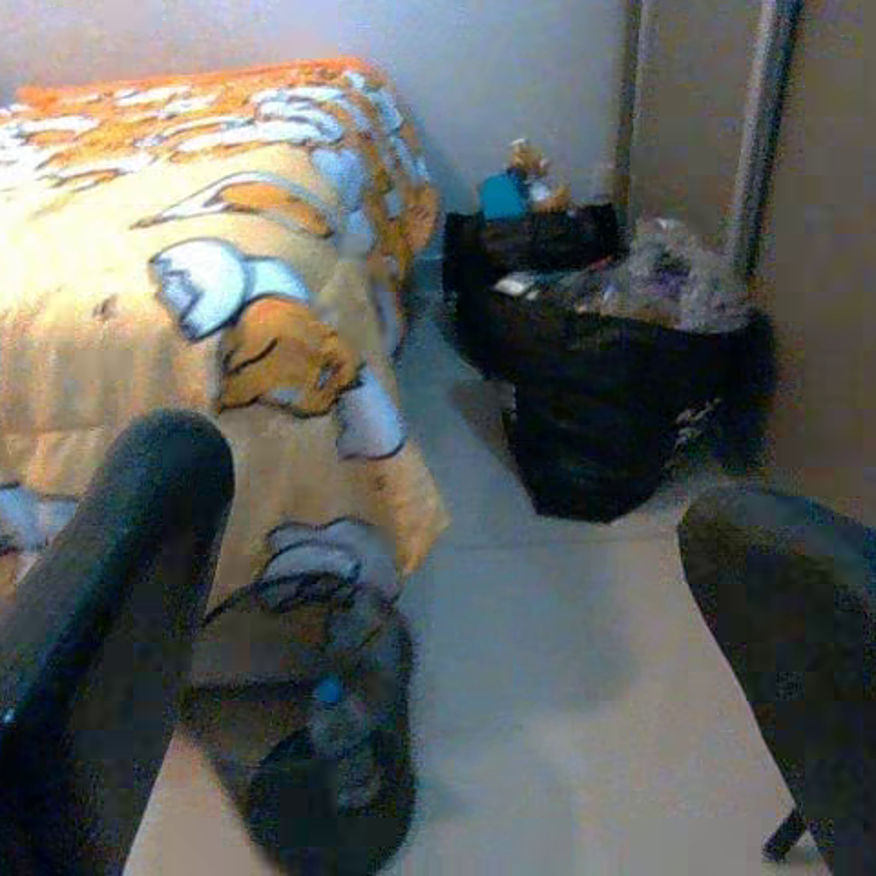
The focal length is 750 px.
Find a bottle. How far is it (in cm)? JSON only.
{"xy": [336, 729], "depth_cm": 78.5}
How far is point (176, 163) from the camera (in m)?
1.003
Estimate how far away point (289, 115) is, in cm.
122.7
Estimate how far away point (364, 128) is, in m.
1.397
